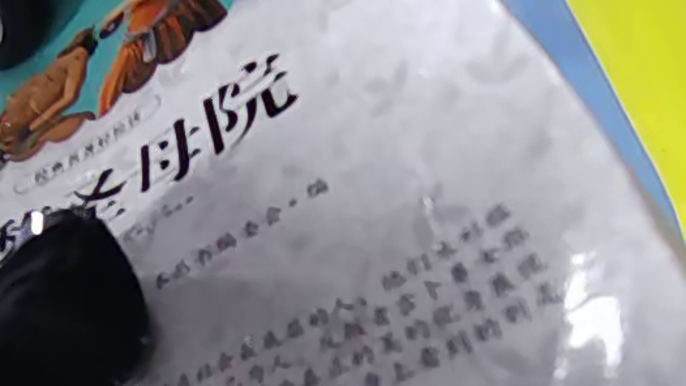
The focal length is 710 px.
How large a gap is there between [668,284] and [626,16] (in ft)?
0.830

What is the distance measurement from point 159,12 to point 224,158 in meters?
0.052

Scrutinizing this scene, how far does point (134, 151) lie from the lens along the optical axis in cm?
13.2

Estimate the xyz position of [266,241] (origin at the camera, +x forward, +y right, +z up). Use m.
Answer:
(0.104, -0.011, -0.007)

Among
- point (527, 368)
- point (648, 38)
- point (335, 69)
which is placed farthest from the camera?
point (648, 38)

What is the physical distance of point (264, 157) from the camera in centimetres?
11.4

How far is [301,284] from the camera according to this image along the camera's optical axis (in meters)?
0.098

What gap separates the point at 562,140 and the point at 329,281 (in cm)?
3.4

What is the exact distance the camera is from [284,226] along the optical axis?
4.12 inches

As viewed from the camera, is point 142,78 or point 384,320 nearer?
point 384,320

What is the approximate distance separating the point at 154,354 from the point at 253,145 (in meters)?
0.038

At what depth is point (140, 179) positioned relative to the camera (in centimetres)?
12.6

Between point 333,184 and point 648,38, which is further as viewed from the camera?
point 648,38

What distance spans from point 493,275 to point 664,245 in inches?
0.71

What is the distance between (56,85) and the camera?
0.527ft

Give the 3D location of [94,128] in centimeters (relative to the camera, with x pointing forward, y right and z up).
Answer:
(14.4, -5.1, 1.3)

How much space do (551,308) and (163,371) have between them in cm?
5.3

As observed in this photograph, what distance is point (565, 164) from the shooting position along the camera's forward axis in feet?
0.302

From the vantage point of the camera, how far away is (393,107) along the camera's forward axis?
0.108 meters

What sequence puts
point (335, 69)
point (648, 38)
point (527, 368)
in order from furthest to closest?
point (648, 38) > point (335, 69) > point (527, 368)

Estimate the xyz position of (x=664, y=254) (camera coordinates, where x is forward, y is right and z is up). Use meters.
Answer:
(0.081, 0.034, -0.007)

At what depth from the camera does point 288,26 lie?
129 millimetres
